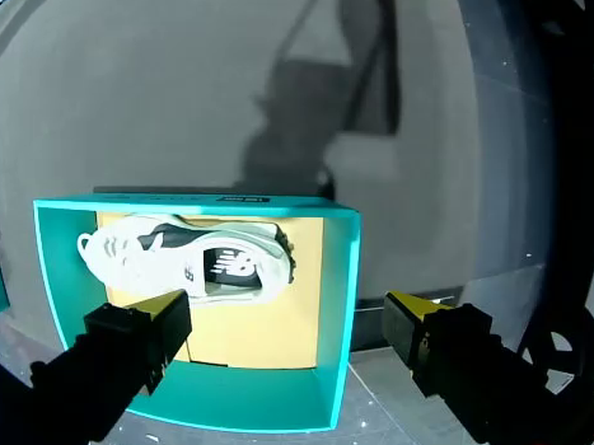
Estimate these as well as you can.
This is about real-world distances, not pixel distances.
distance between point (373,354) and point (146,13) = 70.0 centimetres
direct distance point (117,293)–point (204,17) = 46.6 centimetres
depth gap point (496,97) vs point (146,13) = 72.6 centimetres
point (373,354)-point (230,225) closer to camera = Point (230,225)
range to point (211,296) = 28.8 centimetres
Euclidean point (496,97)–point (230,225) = 148.7 centimetres
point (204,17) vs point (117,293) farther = Point (117,293)
